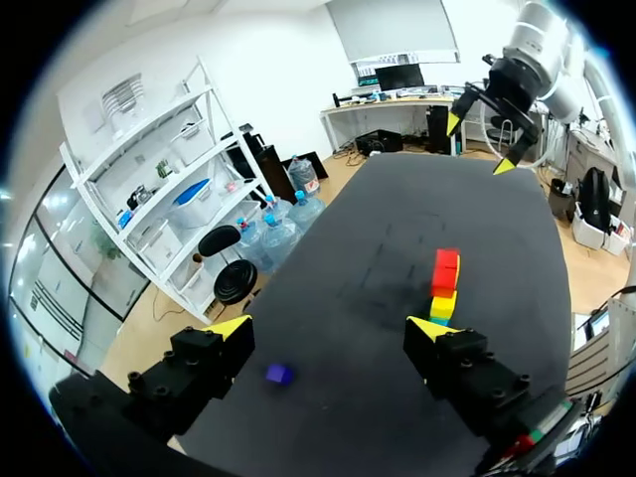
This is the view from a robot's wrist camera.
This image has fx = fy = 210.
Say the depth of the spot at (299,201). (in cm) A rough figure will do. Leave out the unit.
140
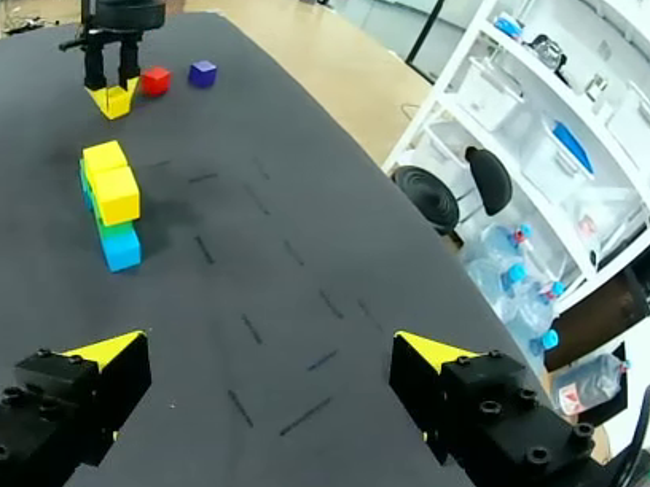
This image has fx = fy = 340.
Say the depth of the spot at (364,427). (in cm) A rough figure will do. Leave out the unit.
27
